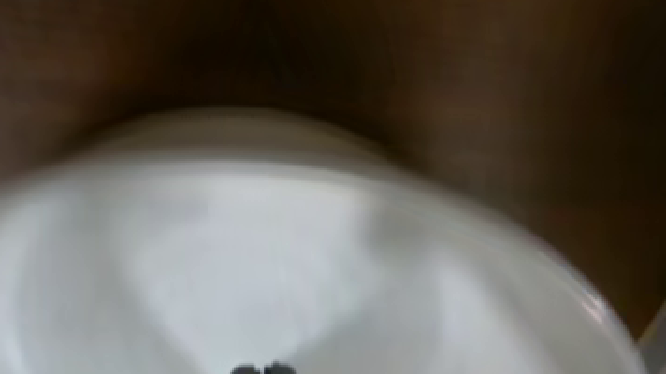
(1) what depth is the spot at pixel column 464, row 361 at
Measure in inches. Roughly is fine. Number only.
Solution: 5
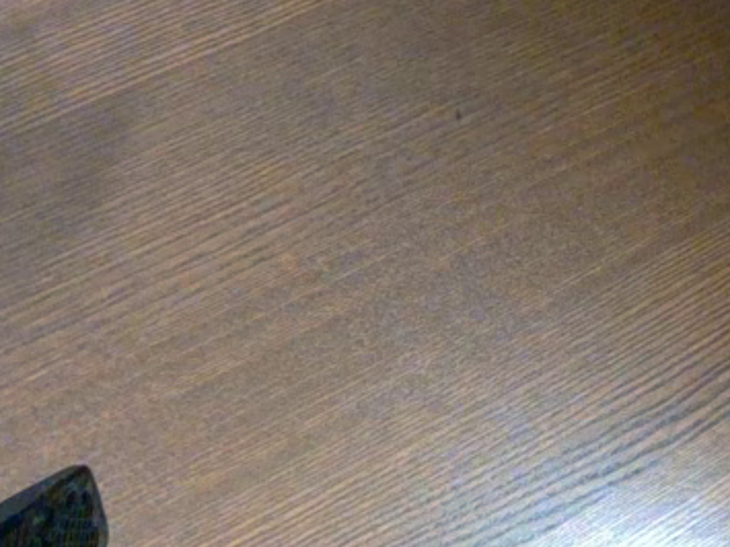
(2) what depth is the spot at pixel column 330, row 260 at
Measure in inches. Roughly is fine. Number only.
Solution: 12
